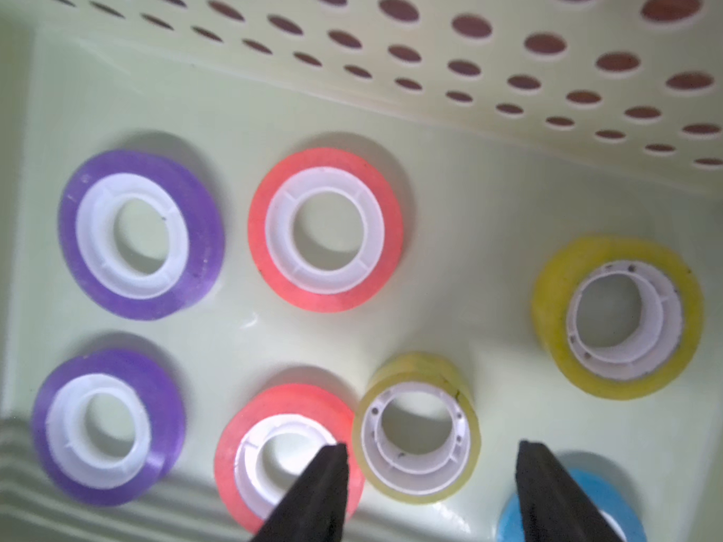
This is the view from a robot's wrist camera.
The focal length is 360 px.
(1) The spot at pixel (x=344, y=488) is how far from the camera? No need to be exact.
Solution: 10 centimeters
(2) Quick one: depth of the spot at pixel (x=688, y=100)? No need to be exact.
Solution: 7 centimeters
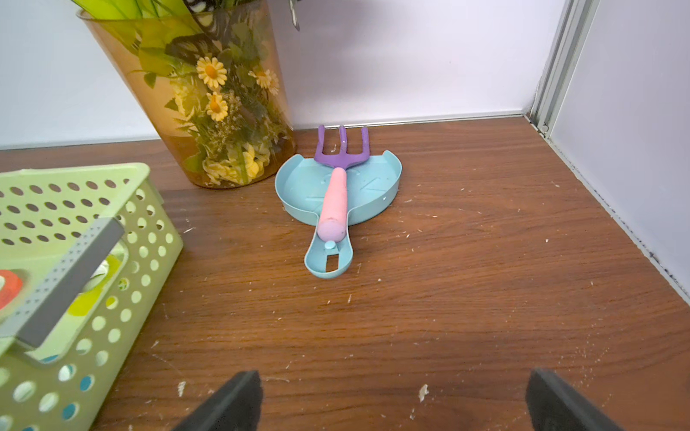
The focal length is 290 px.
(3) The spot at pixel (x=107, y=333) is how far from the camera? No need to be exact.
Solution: 21 centimeters
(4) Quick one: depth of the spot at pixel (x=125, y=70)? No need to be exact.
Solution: 31 centimeters
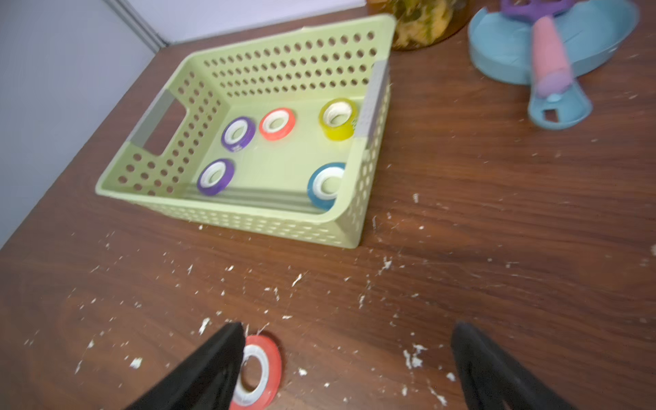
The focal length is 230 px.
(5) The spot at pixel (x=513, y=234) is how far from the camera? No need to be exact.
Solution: 19 centimeters
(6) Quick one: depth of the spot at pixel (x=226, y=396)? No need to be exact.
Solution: 8 centimeters
